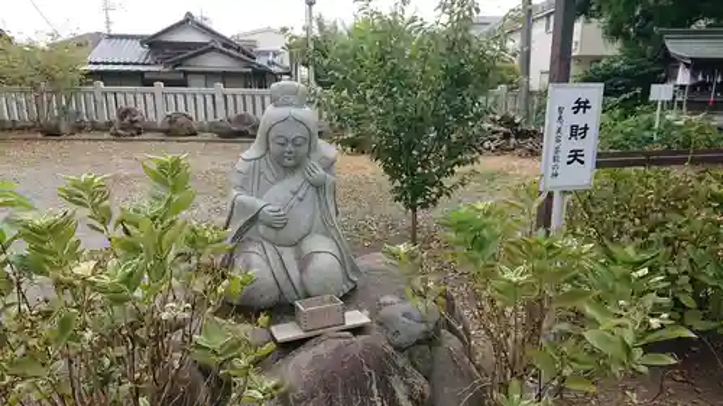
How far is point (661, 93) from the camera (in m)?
8.852
